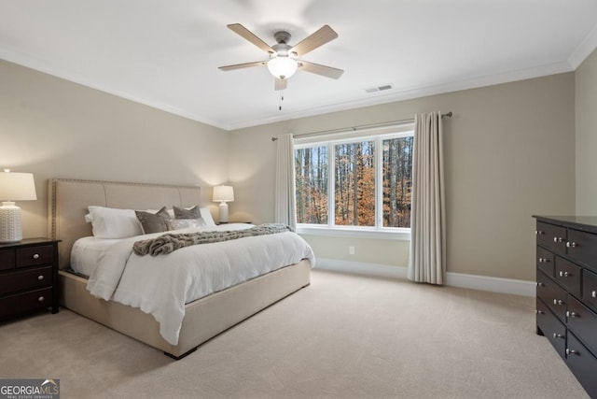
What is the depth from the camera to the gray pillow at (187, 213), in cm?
381.2
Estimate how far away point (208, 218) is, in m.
4.38
